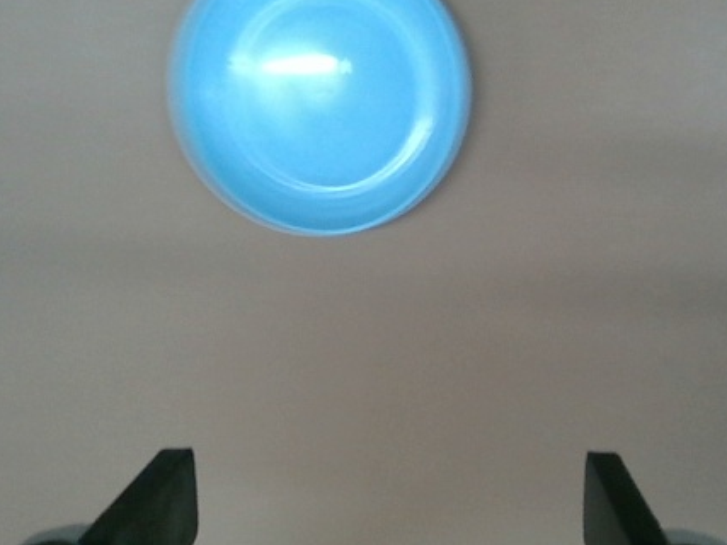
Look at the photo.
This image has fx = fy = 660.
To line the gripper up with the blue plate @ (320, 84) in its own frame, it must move 14.4 cm up.
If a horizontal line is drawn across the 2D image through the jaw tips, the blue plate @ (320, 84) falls above it.
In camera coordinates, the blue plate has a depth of 46.4 cm.
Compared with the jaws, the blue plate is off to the left.
